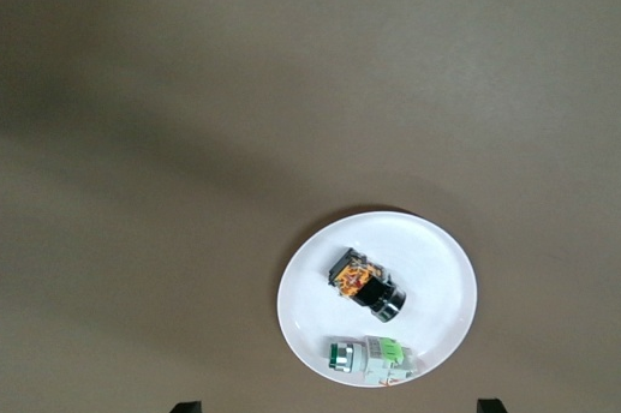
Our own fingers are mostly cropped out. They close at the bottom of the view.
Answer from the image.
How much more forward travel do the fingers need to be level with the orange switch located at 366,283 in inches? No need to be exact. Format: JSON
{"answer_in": 9}
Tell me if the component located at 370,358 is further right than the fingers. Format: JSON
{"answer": true}
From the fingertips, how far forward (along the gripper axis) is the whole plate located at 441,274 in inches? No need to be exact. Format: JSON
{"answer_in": 11}
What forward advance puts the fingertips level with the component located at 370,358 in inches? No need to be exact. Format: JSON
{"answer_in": 10}
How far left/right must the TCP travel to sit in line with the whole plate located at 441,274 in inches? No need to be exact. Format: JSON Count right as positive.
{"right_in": 3}
